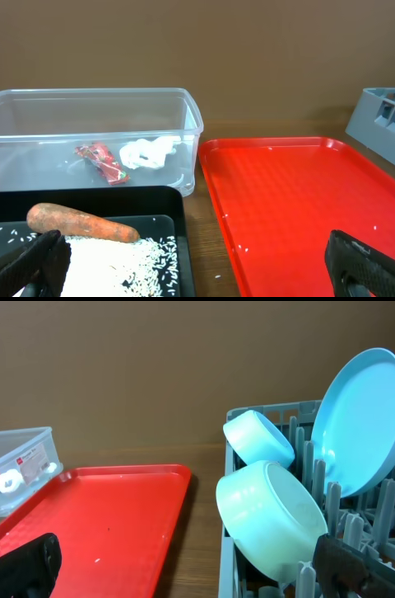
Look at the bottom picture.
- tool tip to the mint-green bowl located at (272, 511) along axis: 104 mm
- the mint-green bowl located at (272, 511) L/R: right
